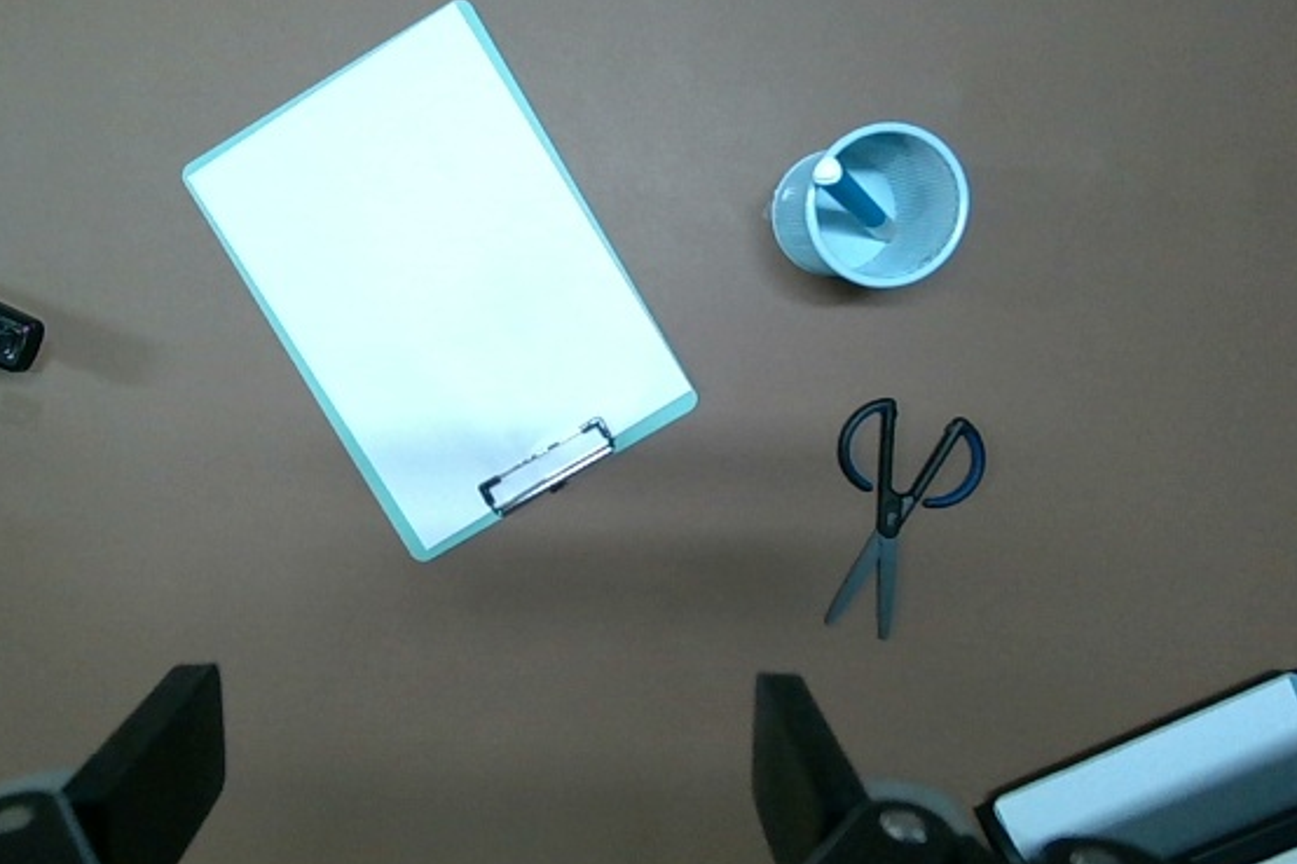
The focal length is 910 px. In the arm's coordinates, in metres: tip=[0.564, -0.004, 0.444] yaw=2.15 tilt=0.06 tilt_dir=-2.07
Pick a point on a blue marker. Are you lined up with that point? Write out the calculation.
Blue marker: at (860, 197)
Going straight down, the gripper lands at: (553, 413)
Gap right in the picture: about 0.179 m
Gap up in the picture: about 0.131 m
Picture right, in the arm's axes = (cos(yaw), sin(yaw)) = (cos(2.15), sin(2.15)) = (-0.547, 0.837)
Picture up, in the arm's axes = (-sin(yaw), cos(yaw)) = (-0.837, -0.547)
Move = gap right * picture right + gap up * picture up = 0.179 * (-0.547, 0.837) + 0.131 * (-0.837, -0.547) = (-0.208, 0.078) m
Target = tip + move = (0.564, -0.004) + (-0.208, 0.078) = (0.356, 0.074) m
Length of the move = sqrt((-0.208)^2 + 0.078^2) = 0.222 m
Lined up (within 0.02 m)? 0.222 >= 0.02, so no
